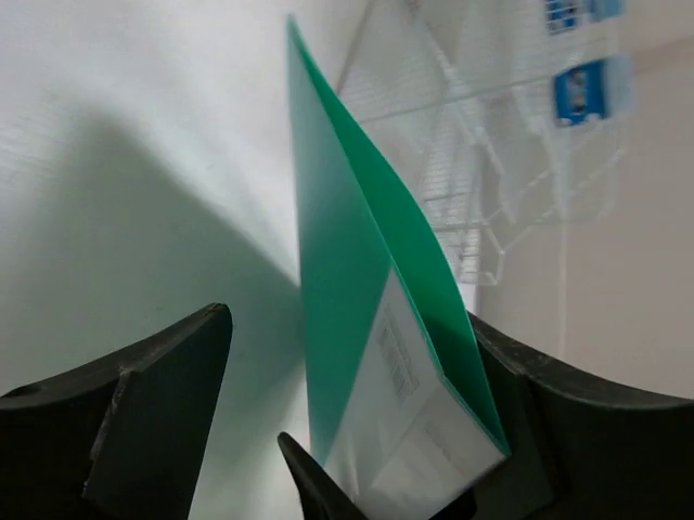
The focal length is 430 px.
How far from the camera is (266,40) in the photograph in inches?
15.92

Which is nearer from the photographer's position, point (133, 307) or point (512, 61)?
point (133, 307)

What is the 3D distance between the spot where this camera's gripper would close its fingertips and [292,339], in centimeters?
28.6

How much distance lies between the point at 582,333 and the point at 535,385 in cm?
80.9

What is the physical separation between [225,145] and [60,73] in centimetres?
12.6

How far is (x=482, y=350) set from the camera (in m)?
0.105

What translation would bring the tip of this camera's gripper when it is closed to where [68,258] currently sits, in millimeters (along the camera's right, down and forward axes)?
(-172, -21, 117)

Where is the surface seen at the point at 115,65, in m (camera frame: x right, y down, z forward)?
(-0.163, -0.139, 0.292)

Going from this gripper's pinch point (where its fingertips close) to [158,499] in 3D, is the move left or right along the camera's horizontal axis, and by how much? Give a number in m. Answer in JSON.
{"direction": "left", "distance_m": 0.037}

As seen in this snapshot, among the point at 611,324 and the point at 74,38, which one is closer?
the point at 74,38

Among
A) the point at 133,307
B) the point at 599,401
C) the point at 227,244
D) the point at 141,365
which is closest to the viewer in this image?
the point at 599,401

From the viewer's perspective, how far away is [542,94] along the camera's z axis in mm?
462

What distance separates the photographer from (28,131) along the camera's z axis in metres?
0.251

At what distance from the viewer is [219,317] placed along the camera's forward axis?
138mm

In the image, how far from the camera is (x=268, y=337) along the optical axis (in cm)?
40.0

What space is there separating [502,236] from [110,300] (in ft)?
2.591

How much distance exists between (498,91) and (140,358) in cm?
36.8

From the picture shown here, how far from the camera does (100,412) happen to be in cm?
7.3

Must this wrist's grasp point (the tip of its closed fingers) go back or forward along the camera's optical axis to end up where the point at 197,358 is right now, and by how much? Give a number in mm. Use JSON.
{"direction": "back", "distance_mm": 32}

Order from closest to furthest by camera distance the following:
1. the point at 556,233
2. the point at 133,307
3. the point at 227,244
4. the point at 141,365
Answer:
the point at 141,365, the point at 133,307, the point at 227,244, the point at 556,233

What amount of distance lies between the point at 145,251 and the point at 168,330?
0.218 meters

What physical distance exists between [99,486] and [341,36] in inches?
20.82

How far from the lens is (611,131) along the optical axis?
2.644 feet

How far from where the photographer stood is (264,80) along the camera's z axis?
1.314 feet

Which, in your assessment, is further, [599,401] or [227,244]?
[227,244]

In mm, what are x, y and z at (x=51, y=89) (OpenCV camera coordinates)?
(-185, -110, 260)

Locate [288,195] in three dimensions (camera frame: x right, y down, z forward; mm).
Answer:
(-61, -71, 424)
